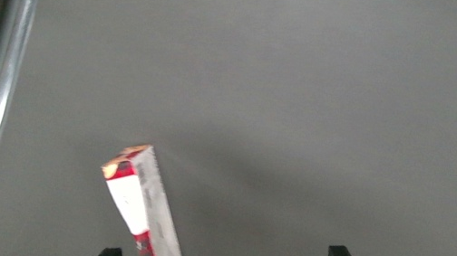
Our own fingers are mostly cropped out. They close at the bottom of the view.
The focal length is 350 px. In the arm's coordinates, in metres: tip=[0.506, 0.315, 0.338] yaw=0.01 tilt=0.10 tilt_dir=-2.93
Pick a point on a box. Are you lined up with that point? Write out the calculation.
Box: at (132, 174)
Spot straight below the gripper: (262, 129)
Gap right in the image: about -0.156 m
Gap up in the image: about -0.043 m
Image right, in the arm's axes = (cos(yaw), sin(yaw)) = (cos(0.01), sin(0.01)) = (1.000, 0.010)
Image up, in the arm's axes = (-sin(yaw), cos(yaw)) = (-0.010, 1.000)
Move = gap right * image right + gap up * image up = -0.156 * (1.000, 0.010) + (-0.043) * (-0.010, 1.000) = (-0.156, -0.045) m
New position = tip + move = (0.506, 0.315) + (-0.156, -0.045) = (0.350, 0.270) m
Length of the move = sqrt((-0.156)^2 + (-0.045)^2) = 0.162 m
Lined up (within 0.02 m)? 0.162 >= 0.02, so no
